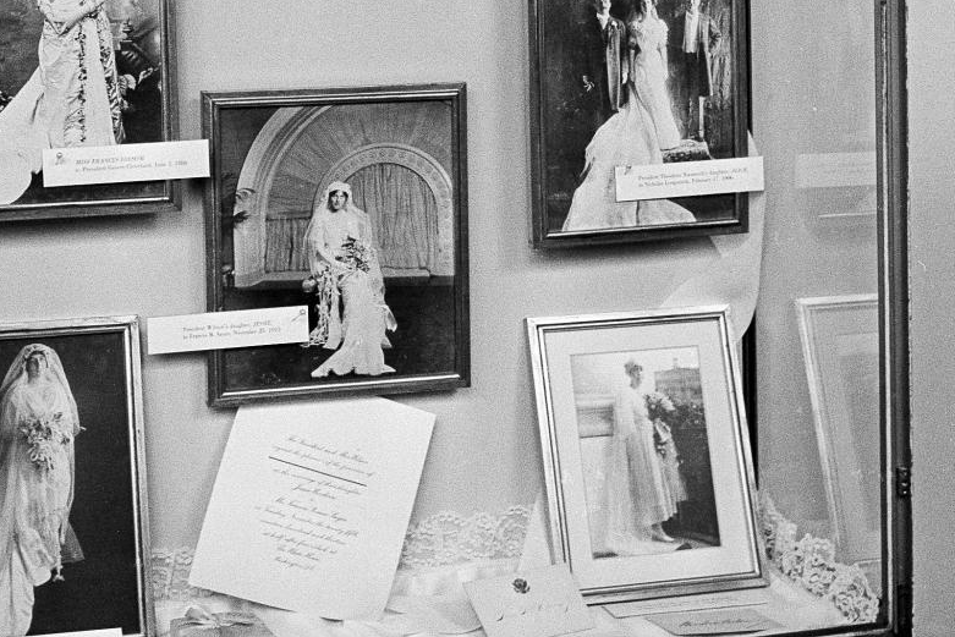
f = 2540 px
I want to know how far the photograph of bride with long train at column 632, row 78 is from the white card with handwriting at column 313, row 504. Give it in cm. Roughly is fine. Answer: Just about 45 cm.
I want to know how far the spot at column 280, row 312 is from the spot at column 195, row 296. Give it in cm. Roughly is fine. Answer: Just about 7 cm.
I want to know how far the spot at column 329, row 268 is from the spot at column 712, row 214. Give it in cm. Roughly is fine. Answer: Just about 34 cm.
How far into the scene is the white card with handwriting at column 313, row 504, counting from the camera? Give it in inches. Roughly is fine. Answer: It's roughly 84 in from the lens.
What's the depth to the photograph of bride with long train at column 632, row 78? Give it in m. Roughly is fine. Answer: It's roughly 2.17 m from the lens.
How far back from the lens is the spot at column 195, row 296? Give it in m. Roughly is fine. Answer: That's 2.11 m.
